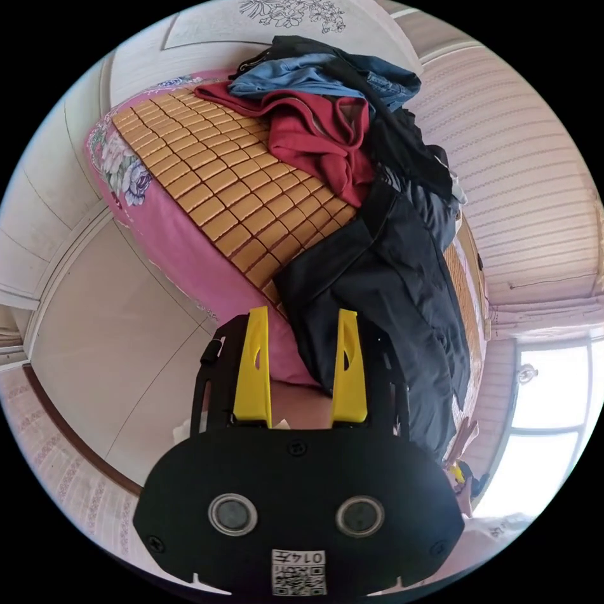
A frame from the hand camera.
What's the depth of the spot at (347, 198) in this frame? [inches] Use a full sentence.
Looking through the camera, the spot at (347, 198) is about 10.9 inches away.
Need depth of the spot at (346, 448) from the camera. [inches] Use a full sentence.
The distance between the lens and the spot at (346, 448) is 1.7 inches.
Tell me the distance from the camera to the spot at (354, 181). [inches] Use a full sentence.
The spot at (354, 181) appears at a camera distance of 11.5 inches.
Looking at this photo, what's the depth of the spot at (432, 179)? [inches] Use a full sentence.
Along the camera's viewing axis, the spot at (432, 179) is 11.7 inches out.
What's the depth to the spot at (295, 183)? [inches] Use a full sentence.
Looking through the camera, the spot at (295, 183) is about 9.6 inches away.
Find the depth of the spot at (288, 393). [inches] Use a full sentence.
Along the camera's viewing axis, the spot at (288, 393) is 9.6 inches out.
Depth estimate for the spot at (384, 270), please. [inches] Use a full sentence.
Measured from the camera, the spot at (384, 270) is 10.6 inches away.
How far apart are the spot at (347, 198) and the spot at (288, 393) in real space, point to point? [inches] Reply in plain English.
Straight-line distance, the spot at (347, 198) to the spot at (288, 393): 13.2 inches.
